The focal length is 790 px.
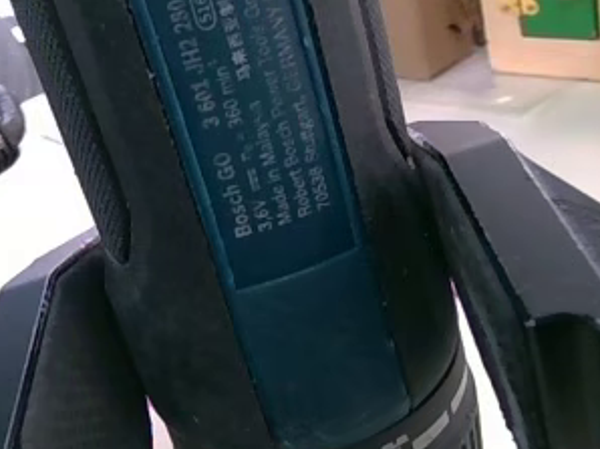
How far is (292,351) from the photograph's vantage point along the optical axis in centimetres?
7.7

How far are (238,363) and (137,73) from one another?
30 millimetres

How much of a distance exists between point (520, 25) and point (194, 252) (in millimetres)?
427

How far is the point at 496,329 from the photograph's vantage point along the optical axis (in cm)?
6.4

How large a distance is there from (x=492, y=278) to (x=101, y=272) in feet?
0.134

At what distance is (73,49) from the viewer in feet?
0.211

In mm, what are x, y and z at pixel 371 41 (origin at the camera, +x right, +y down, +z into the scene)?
(6, -16, 71)

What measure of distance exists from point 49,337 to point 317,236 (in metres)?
0.026

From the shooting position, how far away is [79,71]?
6.5cm

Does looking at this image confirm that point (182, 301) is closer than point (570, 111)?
Yes

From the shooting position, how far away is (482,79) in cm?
48.6

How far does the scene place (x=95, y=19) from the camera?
0.204ft

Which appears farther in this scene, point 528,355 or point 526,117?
point 526,117

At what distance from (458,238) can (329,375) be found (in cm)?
1.9

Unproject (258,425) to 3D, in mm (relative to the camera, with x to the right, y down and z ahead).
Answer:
(-4, 20, 80)

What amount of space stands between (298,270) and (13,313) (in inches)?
1.09

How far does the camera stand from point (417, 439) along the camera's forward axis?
8.5cm

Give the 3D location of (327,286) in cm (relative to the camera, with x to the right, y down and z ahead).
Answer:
(0.2, 0.6, 7.5)

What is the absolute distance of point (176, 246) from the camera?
71 mm

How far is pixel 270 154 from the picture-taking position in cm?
6.9

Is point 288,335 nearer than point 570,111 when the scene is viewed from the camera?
Yes
